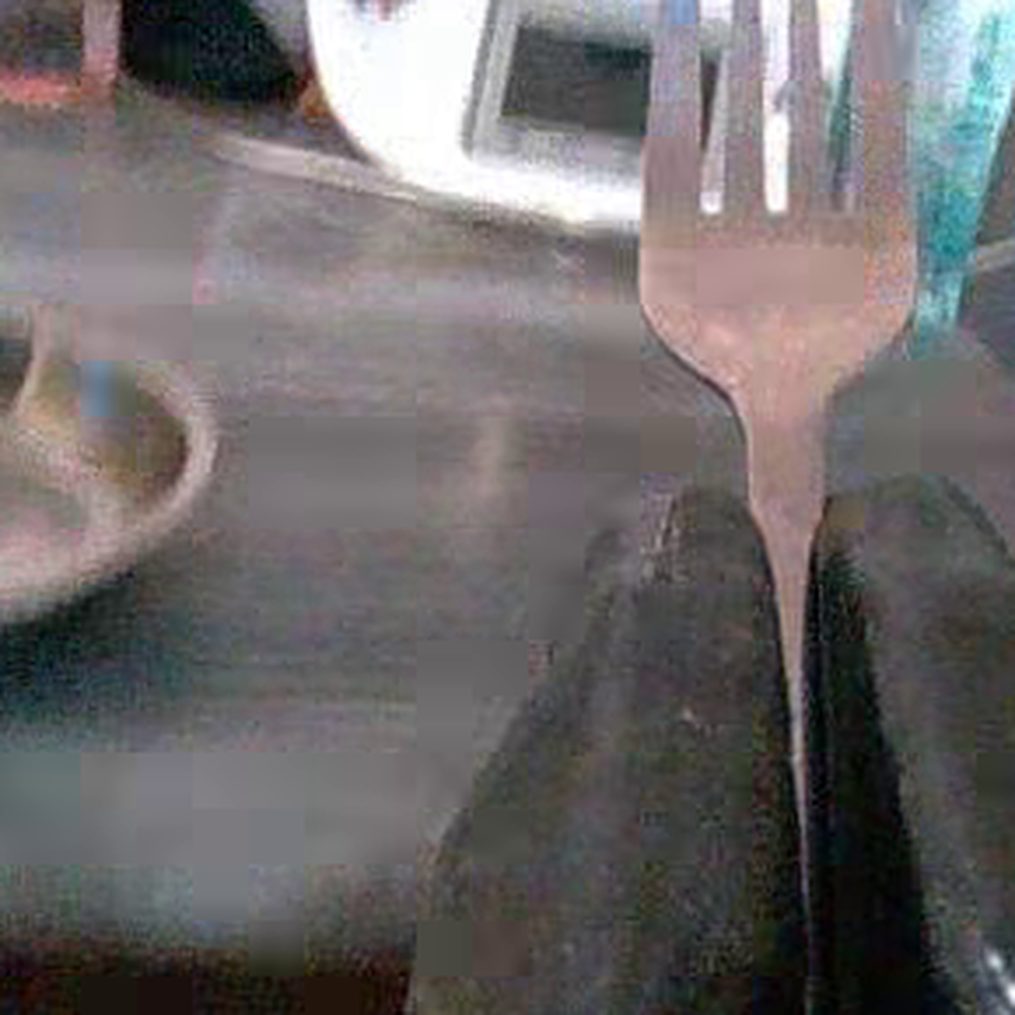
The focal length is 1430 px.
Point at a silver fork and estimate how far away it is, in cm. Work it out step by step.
Position in the image: (775, 299)
Edge pixels: (642, 273), (915, 273)
Size in pixels = 915 - 642 = 273 px
Actual size ~ 2.4 cm
Distance = focal length * actual size / size in pixels = 1430 * 2.4 / 273 = 12.6 cm
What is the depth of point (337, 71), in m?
0.616
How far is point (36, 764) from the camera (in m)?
0.273
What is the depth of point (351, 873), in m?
0.264
